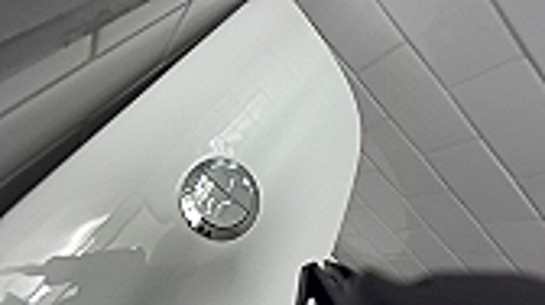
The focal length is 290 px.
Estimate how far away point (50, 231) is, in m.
0.156
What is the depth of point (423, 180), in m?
0.440
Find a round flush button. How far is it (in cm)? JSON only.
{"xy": [218, 196], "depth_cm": 21.1}
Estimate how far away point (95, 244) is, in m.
0.165
